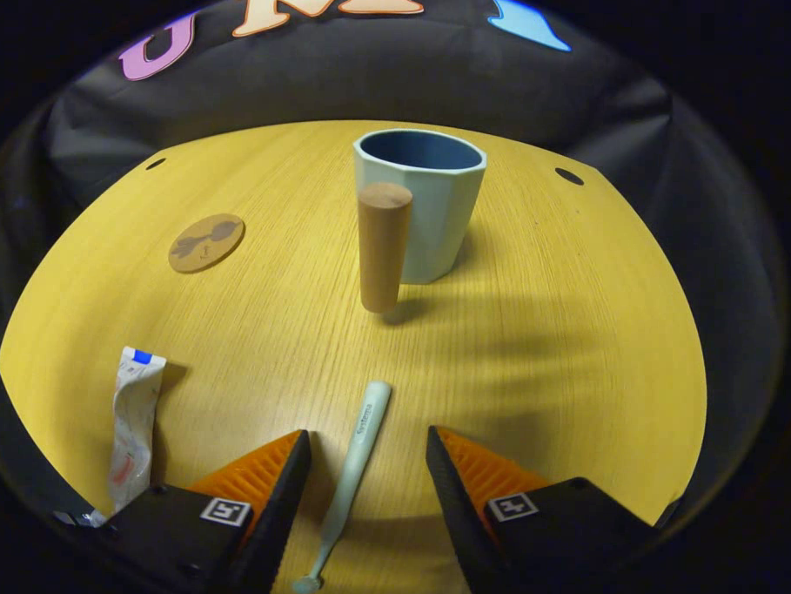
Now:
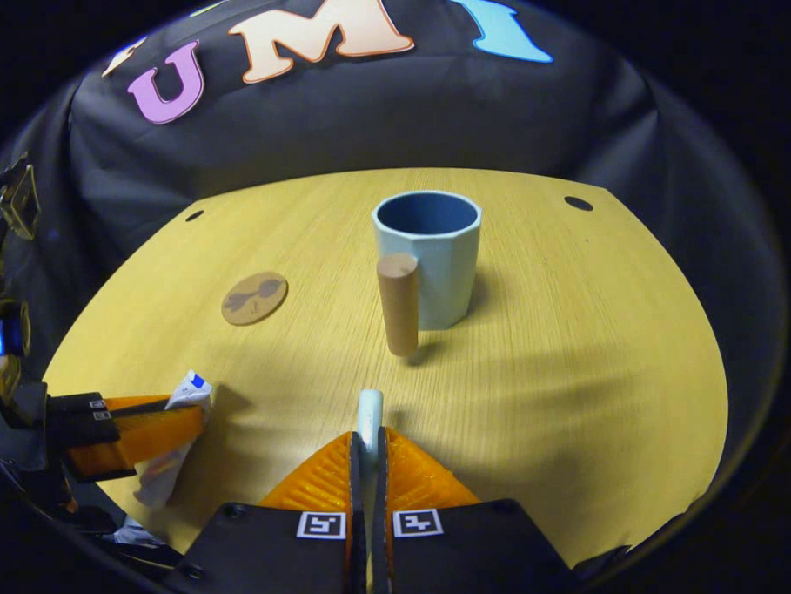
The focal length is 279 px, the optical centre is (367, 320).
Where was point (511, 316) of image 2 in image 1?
[500, 276]
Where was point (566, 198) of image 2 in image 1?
[557, 169]
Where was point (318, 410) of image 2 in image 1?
[274, 376]
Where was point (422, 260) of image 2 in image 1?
[415, 195]
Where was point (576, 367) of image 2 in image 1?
[568, 339]
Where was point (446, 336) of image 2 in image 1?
[428, 292]
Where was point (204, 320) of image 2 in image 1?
[149, 268]
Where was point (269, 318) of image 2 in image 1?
[220, 264]
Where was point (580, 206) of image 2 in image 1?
[571, 180]
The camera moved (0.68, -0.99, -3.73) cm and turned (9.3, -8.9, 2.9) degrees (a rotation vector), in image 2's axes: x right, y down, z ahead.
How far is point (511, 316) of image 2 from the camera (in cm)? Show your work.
Match in image 1: (500, 276)
Lens distortion: too large to triangulate
Depth ≈ 22.9 cm
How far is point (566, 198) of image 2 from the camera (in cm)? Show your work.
Match in image 1: (557, 169)
Lens distortion: too large to triangulate
Depth ≈ 36.6 cm
